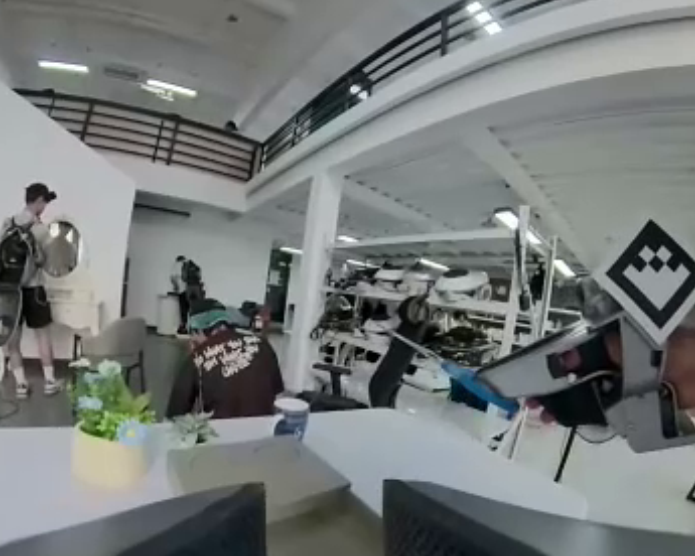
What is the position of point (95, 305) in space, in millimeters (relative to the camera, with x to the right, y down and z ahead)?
(-2351, 169, 2320)

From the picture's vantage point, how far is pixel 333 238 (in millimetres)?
3204

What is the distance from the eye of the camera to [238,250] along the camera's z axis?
19.474 feet

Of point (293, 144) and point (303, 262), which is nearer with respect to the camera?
point (303, 262)

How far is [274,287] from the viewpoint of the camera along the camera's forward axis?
6426 millimetres

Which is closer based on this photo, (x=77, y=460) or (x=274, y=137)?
(x=77, y=460)

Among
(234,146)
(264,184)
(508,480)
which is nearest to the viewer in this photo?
(508,480)

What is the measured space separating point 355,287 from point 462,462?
6.612 ft

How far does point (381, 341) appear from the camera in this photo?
2.445m

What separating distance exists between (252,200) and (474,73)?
379.4cm

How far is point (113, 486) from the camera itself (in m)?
0.309

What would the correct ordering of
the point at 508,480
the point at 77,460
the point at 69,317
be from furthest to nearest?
the point at 69,317
the point at 508,480
the point at 77,460

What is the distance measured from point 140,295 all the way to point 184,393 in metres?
4.613

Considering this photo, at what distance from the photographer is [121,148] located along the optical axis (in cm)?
385.9

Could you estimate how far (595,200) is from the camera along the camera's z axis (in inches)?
117.93

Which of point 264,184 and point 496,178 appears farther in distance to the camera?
point 264,184

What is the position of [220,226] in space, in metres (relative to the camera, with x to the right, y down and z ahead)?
(-2.442, -1.053, 5.664)

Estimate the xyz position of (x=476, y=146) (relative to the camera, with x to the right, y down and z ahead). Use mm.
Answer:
(1027, -1080, 2330)

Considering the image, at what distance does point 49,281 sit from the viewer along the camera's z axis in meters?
2.214

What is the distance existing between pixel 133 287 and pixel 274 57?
5127 mm

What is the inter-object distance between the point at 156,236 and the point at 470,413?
18.001ft

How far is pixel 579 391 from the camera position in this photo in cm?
18.8

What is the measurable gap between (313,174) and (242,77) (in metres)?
4.898
